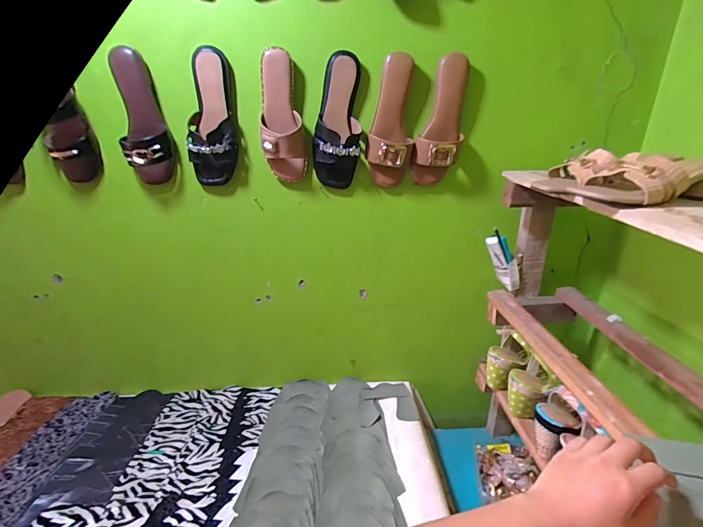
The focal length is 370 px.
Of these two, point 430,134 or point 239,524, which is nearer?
point 239,524

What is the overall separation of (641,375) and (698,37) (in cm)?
70.4

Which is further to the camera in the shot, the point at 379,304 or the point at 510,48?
the point at 379,304

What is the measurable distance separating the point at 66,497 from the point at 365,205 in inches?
32.53

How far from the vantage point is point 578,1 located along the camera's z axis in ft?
2.362

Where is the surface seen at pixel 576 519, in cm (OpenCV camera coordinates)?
(18.5, 21.0, 30.5)

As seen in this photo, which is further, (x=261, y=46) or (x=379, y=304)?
(x=379, y=304)

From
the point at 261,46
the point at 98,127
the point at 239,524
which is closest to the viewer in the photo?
the point at 239,524

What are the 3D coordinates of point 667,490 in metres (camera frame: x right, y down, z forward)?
(0.324, 0.233, 0.380)

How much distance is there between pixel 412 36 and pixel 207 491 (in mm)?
992

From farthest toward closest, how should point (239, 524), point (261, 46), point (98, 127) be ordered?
point (98, 127) > point (261, 46) > point (239, 524)

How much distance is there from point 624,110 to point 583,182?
0.416 m

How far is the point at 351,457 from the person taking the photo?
2.614 feet

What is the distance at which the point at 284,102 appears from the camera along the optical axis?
0.744 metres

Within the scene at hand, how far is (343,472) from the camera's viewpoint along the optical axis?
0.759 meters

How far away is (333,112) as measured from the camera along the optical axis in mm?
742

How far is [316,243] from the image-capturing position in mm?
868

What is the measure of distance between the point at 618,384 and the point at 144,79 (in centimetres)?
128.0

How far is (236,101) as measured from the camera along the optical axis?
0.759m

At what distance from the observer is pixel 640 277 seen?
84.4 cm

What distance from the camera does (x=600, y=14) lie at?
2.406 ft

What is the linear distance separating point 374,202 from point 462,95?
278 millimetres

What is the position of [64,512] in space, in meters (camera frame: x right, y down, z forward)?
(-0.528, 0.458, 0.684)
